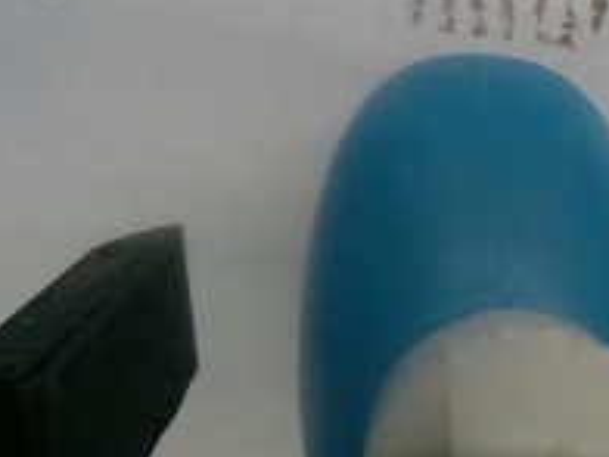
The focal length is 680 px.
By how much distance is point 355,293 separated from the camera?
0.281 feet

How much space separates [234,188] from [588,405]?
204mm

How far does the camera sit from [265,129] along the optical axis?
0.822 feet

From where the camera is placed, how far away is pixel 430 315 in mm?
77

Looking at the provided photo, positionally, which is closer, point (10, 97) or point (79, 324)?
point (79, 324)

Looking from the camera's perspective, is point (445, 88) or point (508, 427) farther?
point (445, 88)

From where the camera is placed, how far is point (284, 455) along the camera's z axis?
0.868 feet

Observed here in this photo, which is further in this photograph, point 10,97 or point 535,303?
point 10,97

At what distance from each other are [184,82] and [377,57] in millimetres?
70

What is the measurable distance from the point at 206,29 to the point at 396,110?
0.552 feet

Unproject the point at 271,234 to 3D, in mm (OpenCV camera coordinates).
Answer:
(-11, 2, 255)

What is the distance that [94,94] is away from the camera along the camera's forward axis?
0.840 ft

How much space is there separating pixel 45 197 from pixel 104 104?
0.134ft

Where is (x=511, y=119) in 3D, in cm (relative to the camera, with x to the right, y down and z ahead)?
(2.9, -1.5, 9.1)

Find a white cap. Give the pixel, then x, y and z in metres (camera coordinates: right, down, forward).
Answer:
(529, 455), at (0.020, 0.020, 0.057)

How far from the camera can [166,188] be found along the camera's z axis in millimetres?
257

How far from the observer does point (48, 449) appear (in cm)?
6.6

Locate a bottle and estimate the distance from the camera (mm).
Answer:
(486, 293), 76 mm

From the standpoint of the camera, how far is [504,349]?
0.066m
